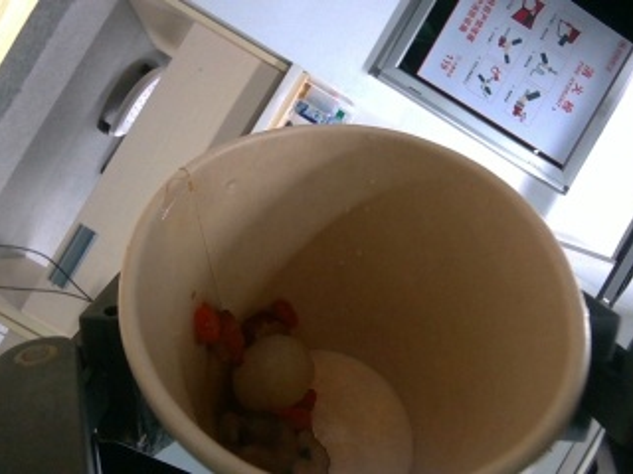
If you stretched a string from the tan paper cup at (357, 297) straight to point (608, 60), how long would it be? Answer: 1.74 m
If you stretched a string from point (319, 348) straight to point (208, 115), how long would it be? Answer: 1.37 m
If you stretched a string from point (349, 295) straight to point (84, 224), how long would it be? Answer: 1.45 m
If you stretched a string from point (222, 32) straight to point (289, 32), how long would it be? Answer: 0.22 m
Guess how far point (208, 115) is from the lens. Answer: 1.40 m
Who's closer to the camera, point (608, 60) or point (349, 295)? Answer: point (349, 295)
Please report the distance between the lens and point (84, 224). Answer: 1.36 m
